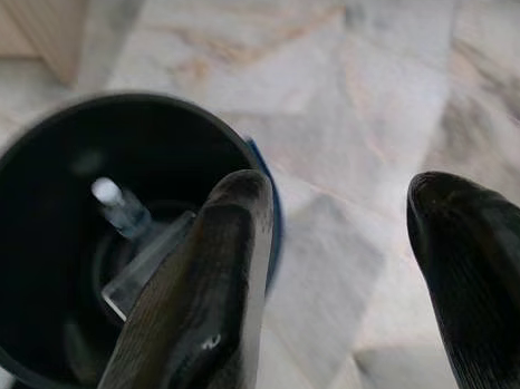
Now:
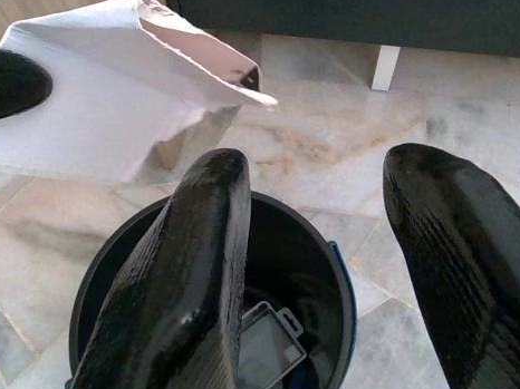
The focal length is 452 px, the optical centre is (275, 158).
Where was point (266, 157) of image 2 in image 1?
[176, 62]
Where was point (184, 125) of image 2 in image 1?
moved
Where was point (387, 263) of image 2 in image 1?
[314, 160]
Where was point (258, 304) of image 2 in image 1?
[183, 216]
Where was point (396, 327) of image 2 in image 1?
[327, 220]
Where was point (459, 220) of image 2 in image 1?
on the gripper
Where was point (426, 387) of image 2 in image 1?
[358, 271]
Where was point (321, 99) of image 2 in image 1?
out of view
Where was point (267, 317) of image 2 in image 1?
hidden
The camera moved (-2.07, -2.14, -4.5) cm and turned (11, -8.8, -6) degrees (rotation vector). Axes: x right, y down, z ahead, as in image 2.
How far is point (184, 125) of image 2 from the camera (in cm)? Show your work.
In image 1: it moved, so can't triangulate
Depth: about 19.7 cm
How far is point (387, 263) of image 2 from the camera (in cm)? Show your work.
In image 1: (314, 160)
Lens distortion: small
Corrected for the turn = (314, 160) rotated by (-11, 8.8, 6) degrees = (382, 257)
Shift in y = 257 - 263 = -6 px, too small to triangulate
Depth: about 77.9 cm
